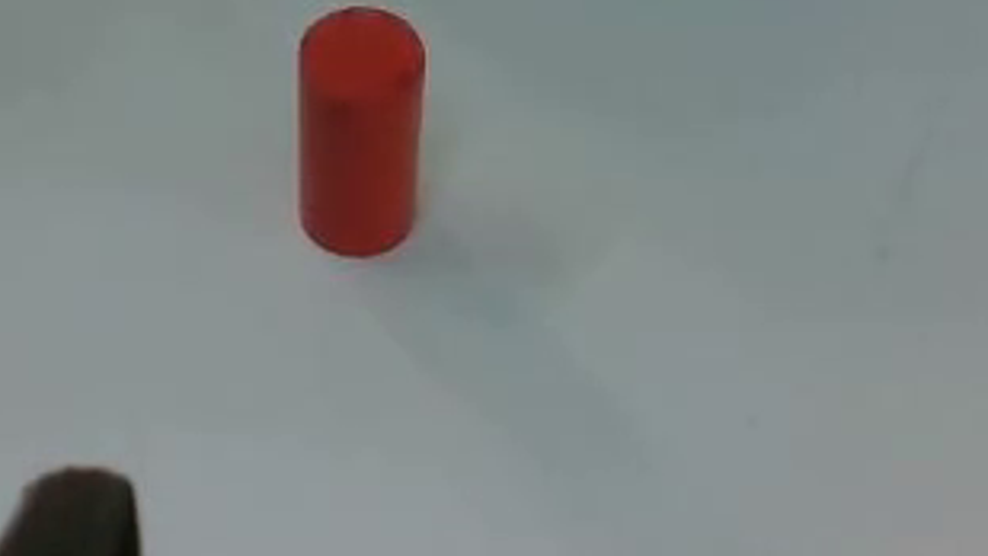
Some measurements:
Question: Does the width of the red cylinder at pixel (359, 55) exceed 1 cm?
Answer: yep

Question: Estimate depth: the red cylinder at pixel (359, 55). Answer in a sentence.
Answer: The z-distance from the camera to the red cylinder at pixel (359, 55) is 44.0 cm.

